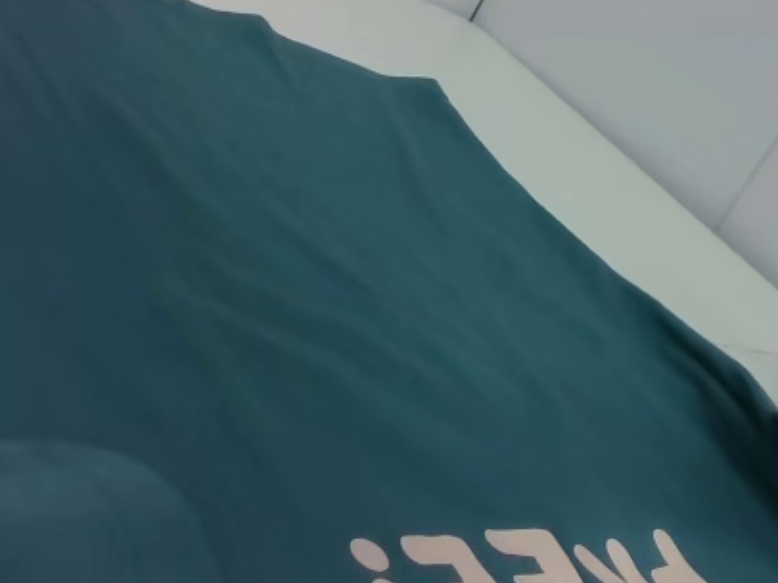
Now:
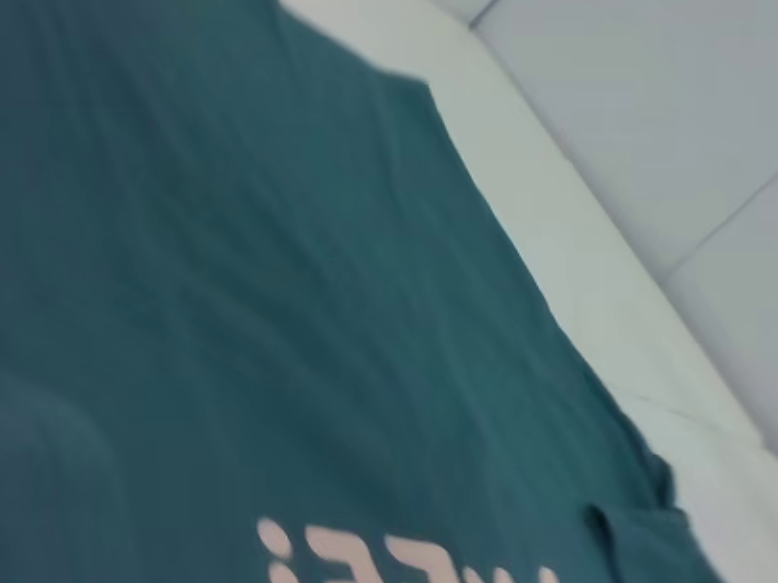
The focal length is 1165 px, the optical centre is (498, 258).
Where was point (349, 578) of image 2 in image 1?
[455, 579]
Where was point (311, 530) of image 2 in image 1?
[406, 539]
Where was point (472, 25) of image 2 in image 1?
[471, 17]
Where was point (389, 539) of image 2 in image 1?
[490, 533]
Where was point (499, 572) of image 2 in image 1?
[610, 543]
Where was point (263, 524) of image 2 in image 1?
[355, 543]
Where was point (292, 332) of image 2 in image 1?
[346, 346]
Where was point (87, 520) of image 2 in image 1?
[166, 571]
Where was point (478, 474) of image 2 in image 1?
[567, 450]
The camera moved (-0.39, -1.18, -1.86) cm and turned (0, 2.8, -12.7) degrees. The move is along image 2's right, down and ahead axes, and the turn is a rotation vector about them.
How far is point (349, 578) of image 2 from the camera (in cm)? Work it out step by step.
In image 1: (455, 579)
Lens distortion: small
Without the rotation = (455, 579) rotated by (0, -2.8, 12.7) degrees = (328, 557)
Parallax in x = 328 - 349 = -21 px
Pixels from centre = 328 - 498 = -170 px
Depth = (focal length × move right - pixels from centre × move ahead) / parallax = (1165 × (-0.39) - (-170) × (-1.86)) / (-21) = (-454.35 - 316.2) / (-21) = -770.55 / (-21) = 36.7 cm
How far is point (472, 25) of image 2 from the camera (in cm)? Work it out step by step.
In image 1: (471, 17)
Lens distortion: small
Without the rotation = (471, 17) rotated by (0, -2.8, 12.7) degrees = (468, 10)
Parallax in y = 10 - 25 = -15 px
Pixels from centre = 10 - 258 = -248 px
Depth = (focal length × move down - pixels from centre × move ahead) / parallax = (1165 × (-1.18) - (-248) × (-1.86)) / (-15) = (-1374.7 - 461.28) / (-15) = -1835.98 / (-15) = 122.4 cm
